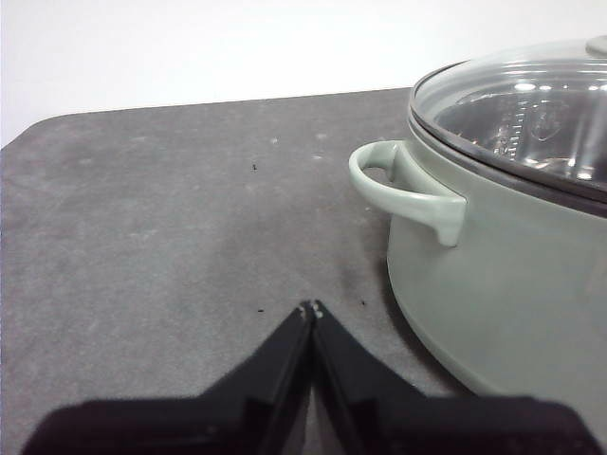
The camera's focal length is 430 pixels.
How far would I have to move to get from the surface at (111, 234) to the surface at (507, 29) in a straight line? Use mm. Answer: 718 millimeters
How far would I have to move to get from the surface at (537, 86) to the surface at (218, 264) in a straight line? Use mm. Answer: 271 millimeters
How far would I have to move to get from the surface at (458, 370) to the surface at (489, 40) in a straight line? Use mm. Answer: 697 millimeters
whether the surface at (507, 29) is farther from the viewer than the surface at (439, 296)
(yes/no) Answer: Yes
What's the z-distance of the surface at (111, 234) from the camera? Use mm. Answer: 396 millimeters
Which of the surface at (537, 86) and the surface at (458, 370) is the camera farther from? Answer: The surface at (537, 86)
